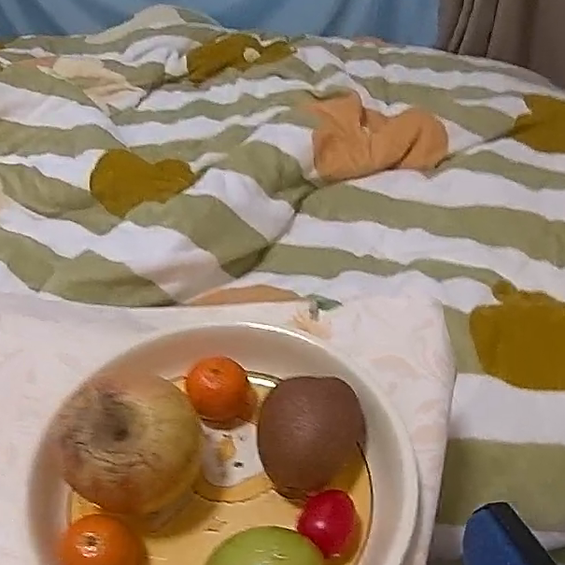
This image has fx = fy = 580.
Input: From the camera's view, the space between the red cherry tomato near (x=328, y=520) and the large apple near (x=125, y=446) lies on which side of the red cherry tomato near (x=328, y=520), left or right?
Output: left
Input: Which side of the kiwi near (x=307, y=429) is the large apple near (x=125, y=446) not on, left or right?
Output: right
